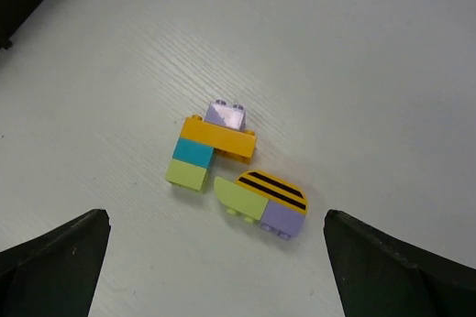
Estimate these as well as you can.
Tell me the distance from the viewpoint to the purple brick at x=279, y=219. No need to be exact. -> about 286mm
